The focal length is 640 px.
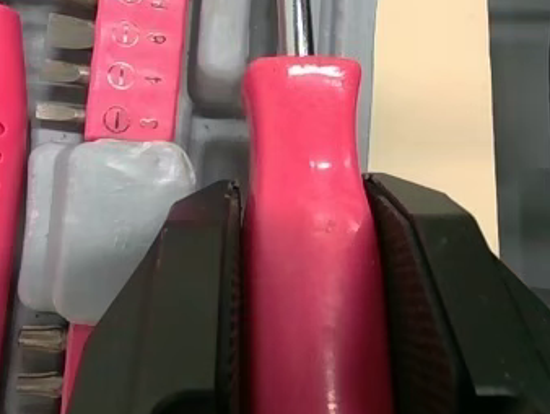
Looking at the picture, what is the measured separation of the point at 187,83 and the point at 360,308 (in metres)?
0.054

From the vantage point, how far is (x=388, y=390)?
0.267 feet

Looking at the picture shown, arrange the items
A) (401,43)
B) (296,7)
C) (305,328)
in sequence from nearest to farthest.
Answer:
(305,328) < (296,7) < (401,43)

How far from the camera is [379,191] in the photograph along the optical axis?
0.092 meters

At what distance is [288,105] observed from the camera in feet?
0.295

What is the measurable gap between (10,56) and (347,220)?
2.52 inches

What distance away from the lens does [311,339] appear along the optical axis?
0.079 metres

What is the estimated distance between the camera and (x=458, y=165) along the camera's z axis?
0.142 metres

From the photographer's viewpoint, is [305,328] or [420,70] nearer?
[305,328]

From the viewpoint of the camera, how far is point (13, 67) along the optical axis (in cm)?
10.6

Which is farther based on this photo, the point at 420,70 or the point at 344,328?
the point at 420,70

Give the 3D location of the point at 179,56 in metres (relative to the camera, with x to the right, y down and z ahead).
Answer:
(-0.017, -0.027, 0.112)

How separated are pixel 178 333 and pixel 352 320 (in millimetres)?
25

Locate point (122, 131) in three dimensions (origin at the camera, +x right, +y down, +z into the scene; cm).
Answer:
(-2.6, -1.3, 11.0)

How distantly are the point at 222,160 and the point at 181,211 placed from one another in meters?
0.032

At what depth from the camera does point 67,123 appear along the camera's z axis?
112 millimetres

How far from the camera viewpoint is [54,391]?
0.365ft

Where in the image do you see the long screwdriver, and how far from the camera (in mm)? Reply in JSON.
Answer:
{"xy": [296, 100], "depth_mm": 90}
